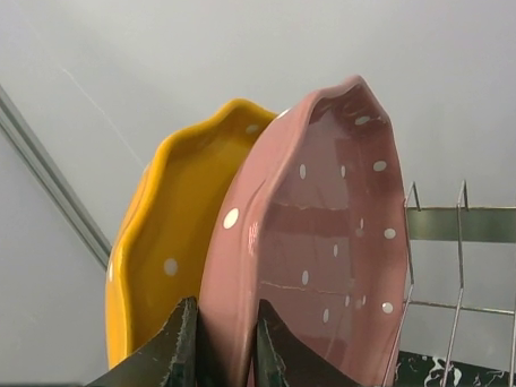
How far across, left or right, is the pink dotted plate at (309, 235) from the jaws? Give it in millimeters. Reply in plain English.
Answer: 35 millimeters to the right or so.
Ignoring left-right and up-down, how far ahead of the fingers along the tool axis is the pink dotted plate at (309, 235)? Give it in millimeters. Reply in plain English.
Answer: Approx. 47 millimeters.
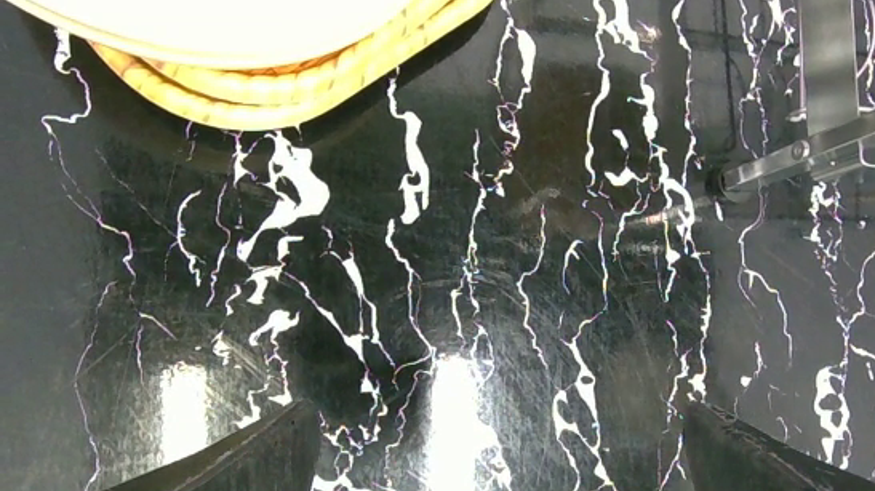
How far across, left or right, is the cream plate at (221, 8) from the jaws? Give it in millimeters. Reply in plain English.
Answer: 92 millimeters to the left or so.
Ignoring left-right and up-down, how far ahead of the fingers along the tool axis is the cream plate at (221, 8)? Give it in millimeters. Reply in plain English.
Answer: Approx. 124 millimeters.
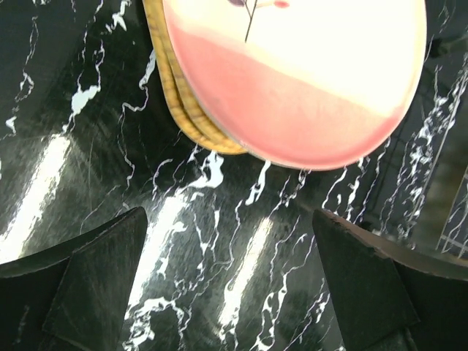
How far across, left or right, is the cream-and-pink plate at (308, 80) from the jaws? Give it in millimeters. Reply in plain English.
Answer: 53 millimeters to the right or so.
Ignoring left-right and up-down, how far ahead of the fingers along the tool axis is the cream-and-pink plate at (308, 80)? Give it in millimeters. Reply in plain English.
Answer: Approx. 100 millimeters.
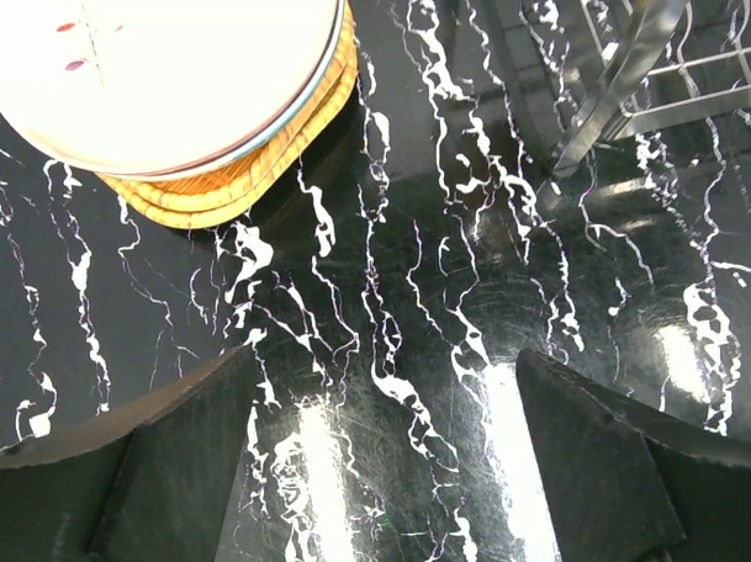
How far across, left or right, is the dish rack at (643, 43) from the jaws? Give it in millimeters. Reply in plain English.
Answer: 111 millimeters to the right or so.
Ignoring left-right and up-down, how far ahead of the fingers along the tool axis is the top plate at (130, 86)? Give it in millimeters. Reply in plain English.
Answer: Approx. 182 millimeters.
